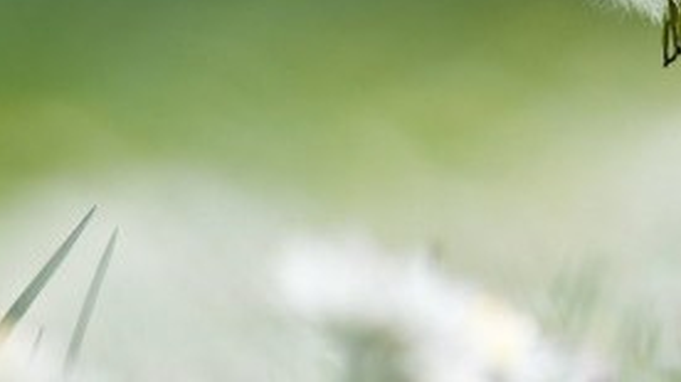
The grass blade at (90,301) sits 38 centimeters from the camera.
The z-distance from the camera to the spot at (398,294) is 33 centimeters.
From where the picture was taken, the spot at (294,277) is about 33 centimeters away.
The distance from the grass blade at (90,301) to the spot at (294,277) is 6 centimeters.
